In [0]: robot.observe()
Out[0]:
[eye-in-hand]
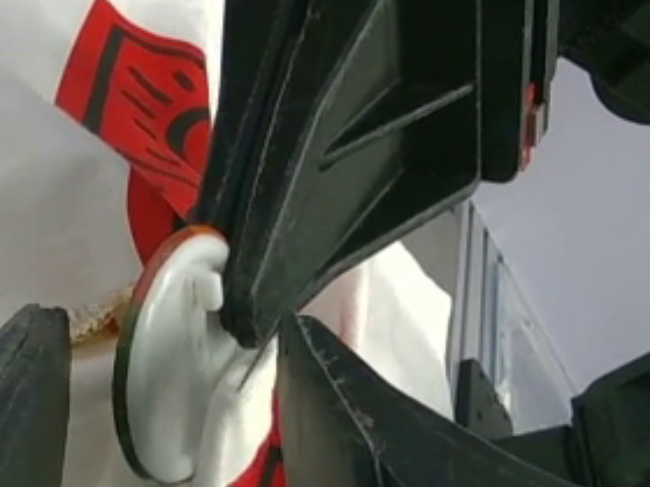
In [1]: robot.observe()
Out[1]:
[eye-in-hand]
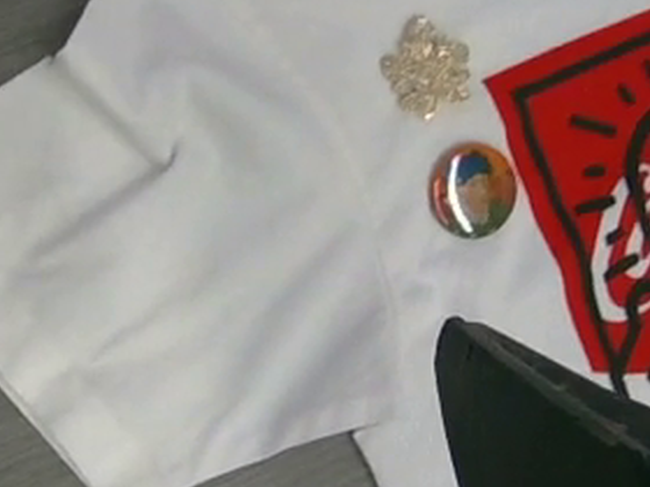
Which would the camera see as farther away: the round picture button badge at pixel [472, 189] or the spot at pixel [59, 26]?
The round picture button badge at pixel [472, 189] is more distant.

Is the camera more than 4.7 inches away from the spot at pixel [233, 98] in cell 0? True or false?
true

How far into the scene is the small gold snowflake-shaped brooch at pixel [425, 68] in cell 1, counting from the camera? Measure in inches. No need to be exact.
I'd estimate 17 inches.

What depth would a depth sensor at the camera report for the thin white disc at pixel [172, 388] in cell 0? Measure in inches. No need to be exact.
The depth is 6 inches.

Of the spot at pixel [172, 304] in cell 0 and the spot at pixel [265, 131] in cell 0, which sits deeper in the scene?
I think the spot at pixel [265, 131] in cell 0.

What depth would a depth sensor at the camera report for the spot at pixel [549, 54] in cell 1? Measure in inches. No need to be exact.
Roughly 18 inches.

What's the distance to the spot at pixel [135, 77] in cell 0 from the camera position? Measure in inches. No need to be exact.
I'd estimate 15 inches.

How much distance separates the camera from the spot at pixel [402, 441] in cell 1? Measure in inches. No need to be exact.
That's 17 inches.

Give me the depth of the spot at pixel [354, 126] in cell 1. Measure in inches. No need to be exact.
Somewhere near 16 inches.

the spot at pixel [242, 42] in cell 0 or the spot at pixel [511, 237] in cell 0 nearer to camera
It looks like the spot at pixel [242, 42] in cell 0 is nearer.

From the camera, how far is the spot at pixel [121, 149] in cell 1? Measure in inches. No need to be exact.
The spot at pixel [121, 149] in cell 1 sits about 15 inches away.

